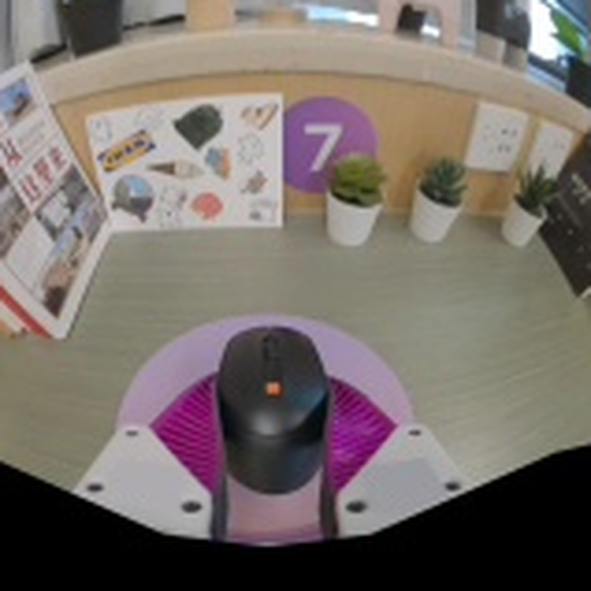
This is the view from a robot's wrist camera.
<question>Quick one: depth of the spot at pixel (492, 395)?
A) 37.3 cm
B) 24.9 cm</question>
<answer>B</answer>
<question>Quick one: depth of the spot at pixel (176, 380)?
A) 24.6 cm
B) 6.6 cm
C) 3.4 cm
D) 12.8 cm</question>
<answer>A</answer>
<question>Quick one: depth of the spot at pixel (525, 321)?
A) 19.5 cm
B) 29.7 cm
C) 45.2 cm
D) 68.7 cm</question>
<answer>B</answer>
